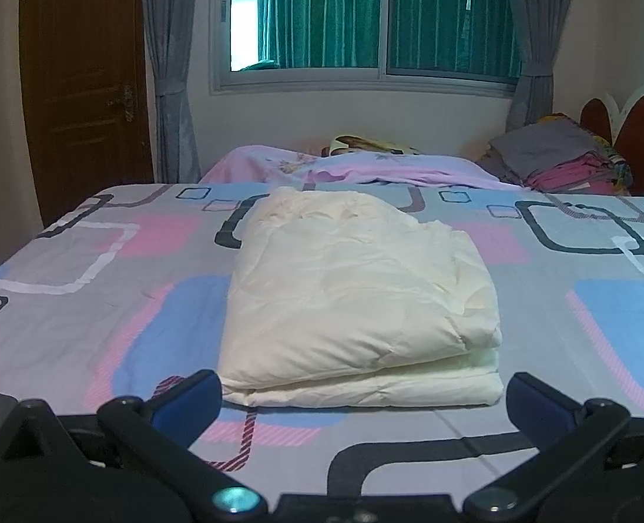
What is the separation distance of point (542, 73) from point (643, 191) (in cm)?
82.2

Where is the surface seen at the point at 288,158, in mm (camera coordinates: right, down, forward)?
(-118, -353, 1480)

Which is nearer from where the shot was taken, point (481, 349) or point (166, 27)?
point (481, 349)

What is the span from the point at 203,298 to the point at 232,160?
102.4 centimetres

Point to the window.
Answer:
[376, 1]

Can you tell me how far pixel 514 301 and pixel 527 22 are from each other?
192.7 centimetres

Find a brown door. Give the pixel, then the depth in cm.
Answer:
[82, 66], 188.2 cm

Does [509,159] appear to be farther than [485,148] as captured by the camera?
No

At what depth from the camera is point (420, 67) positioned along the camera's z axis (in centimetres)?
203.7

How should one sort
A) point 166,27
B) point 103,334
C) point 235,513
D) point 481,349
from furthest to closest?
point 166,27
point 103,334
point 481,349
point 235,513

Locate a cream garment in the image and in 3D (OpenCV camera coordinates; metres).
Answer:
(359, 300), at (0.034, 0.035, 0.396)

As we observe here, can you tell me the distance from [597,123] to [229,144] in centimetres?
189.2

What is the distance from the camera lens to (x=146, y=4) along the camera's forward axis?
1.68 m

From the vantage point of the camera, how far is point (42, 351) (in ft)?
1.41

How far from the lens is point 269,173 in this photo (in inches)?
53.78

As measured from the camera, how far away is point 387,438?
352mm

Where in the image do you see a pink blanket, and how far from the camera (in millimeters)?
[352, 165], 1112 millimeters

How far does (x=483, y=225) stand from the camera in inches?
28.98

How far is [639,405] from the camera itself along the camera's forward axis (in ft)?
1.11

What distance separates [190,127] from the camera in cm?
204.7

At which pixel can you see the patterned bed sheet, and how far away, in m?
(640, 307), 0.487 m

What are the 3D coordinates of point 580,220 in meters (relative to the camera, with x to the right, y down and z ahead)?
(0.513, -0.086, 0.764)
